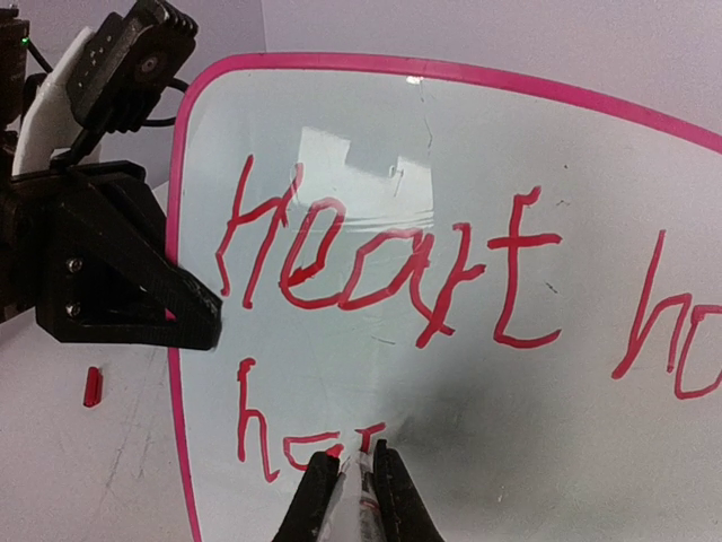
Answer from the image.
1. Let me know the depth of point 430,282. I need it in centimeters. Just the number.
11.4
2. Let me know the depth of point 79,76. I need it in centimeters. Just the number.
10.7
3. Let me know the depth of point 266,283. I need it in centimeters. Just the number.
12.9
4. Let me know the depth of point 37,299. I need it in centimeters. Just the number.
13.0
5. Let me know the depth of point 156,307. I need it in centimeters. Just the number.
15.0
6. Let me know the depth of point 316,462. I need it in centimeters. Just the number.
8.4
